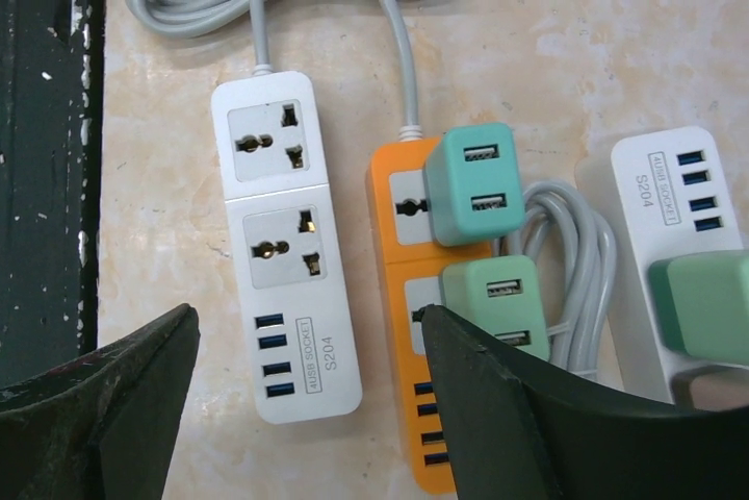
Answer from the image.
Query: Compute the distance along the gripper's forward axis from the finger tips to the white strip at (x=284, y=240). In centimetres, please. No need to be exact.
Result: about 6 centimetres
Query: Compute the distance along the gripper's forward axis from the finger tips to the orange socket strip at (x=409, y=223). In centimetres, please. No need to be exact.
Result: about 6 centimetres
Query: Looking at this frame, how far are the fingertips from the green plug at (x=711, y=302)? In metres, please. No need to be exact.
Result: about 0.15 metres
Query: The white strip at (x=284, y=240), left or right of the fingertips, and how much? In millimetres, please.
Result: left by 14 millimetres
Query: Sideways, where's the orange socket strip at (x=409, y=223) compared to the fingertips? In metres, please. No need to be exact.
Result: right by 0.04 metres
